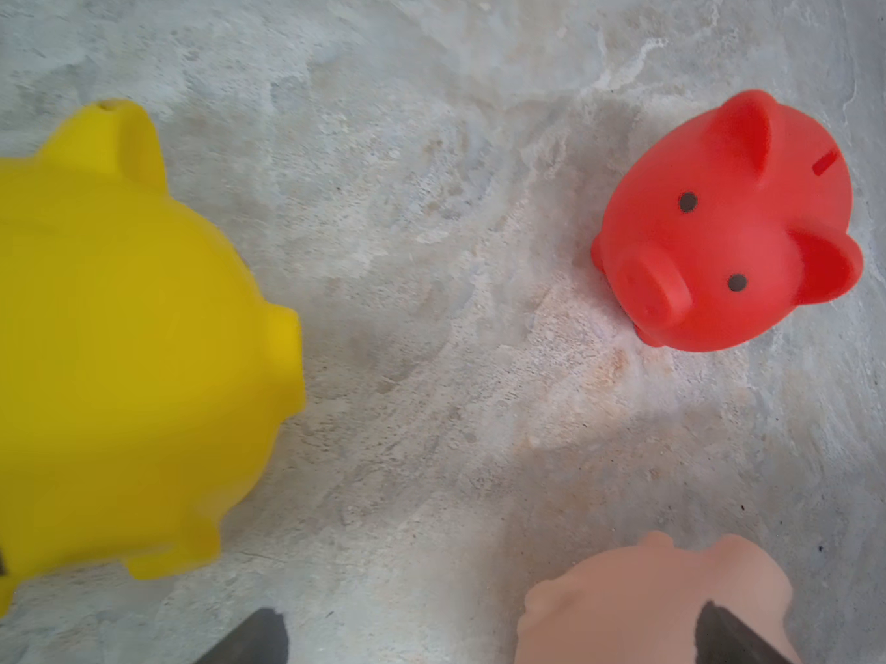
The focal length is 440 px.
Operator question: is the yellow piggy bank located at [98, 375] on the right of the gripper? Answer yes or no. No
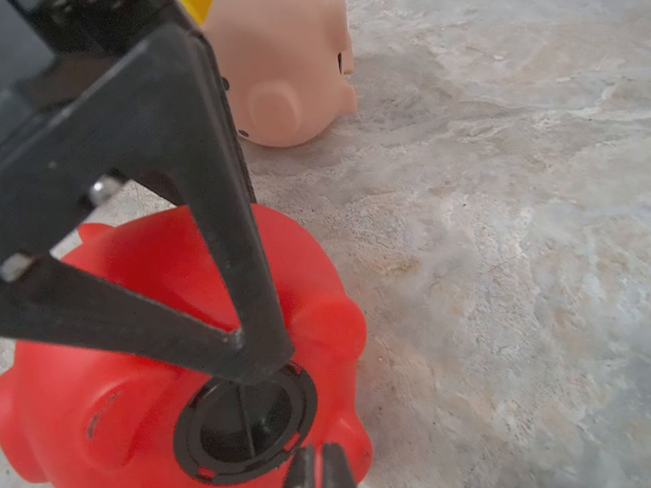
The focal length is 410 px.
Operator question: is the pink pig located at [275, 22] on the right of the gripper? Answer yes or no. No
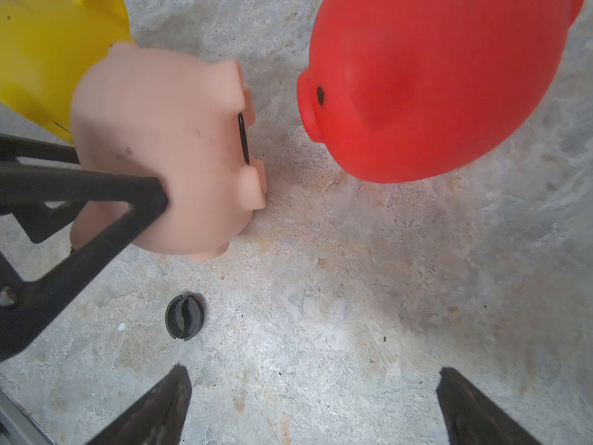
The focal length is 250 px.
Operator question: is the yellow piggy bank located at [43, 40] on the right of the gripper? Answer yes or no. No
